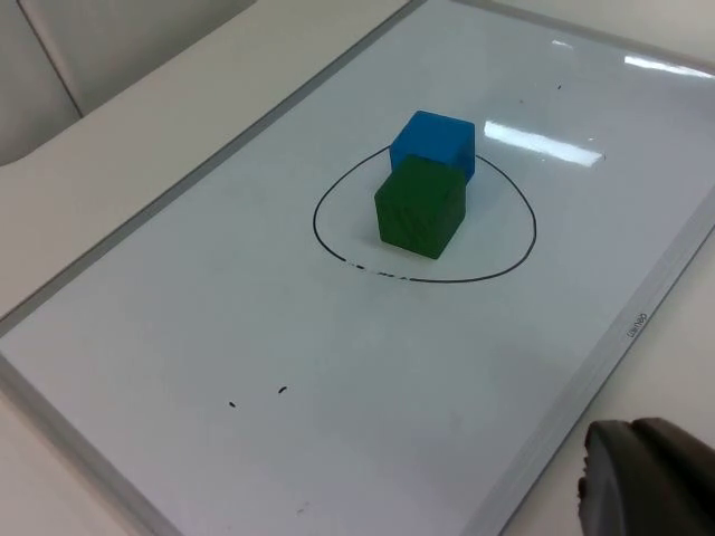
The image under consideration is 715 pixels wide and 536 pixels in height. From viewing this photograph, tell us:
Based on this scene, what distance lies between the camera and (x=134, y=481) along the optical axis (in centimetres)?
42.8

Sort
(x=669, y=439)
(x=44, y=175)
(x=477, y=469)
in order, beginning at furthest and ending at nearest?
(x=44, y=175), (x=477, y=469), (x=669, y=439)

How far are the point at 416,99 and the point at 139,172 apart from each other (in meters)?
0.265

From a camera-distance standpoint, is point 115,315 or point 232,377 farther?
point 115,315

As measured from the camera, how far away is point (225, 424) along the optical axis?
444 mm

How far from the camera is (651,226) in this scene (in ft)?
1.646

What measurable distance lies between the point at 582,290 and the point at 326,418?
195 millimetres

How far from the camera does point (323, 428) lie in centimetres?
43.2

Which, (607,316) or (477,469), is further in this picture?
(607,316)

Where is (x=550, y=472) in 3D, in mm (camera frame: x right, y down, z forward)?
(108, 111, 397)

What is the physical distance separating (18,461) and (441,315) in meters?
0.296

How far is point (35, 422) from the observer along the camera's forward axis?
46.9 centimetres

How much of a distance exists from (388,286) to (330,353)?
69 millimetres

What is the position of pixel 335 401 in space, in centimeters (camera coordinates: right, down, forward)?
(-1.7, 7.8, 44.3)

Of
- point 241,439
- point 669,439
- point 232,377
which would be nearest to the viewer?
point 669,439

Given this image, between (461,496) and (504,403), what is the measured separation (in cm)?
6.5

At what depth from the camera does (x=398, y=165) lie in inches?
19.76

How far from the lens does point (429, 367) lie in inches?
17.70

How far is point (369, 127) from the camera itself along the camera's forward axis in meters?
0.622

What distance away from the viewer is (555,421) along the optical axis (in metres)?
0.415

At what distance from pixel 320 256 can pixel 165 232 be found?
140 millimetres

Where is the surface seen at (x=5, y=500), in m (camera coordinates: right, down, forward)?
(-0.224, 0.138, 0.433)

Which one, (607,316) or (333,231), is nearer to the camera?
(607,316)
